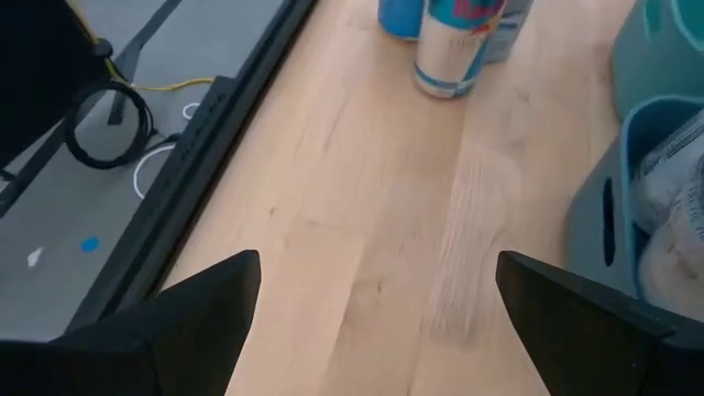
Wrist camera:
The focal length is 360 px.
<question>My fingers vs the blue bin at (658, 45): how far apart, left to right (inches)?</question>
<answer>7.3 inches right</answer>
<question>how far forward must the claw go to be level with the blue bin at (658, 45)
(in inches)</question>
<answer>approx. 6.0 inches</answer>
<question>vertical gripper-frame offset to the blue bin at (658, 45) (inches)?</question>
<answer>2.8 inches up</answer>
